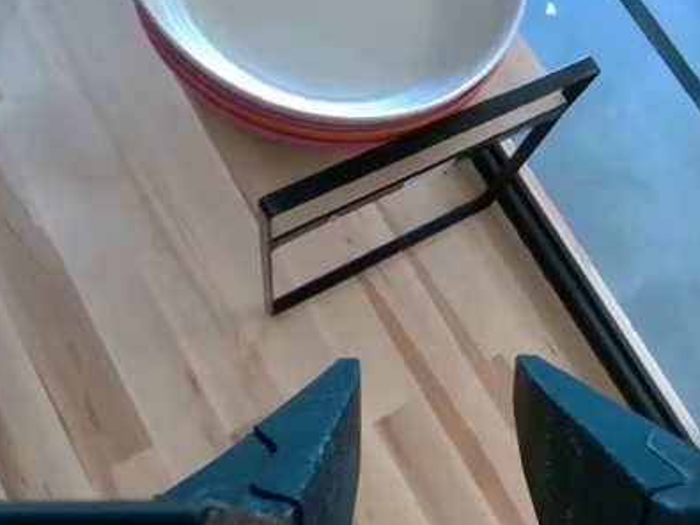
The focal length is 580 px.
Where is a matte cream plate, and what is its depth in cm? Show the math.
Position in the image: (350, 43)
Endpoints: (174, 43), (507, 43)
Span in the image = 507 − 174 = 333 px
Physical span ≈ 16.2 cm
Distance from the camera = focal length × physical span / span in the image = 580 × 16.2 / 333 = 28.2 cm
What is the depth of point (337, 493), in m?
0.08
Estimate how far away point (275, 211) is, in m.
0.25
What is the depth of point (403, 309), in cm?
44.4
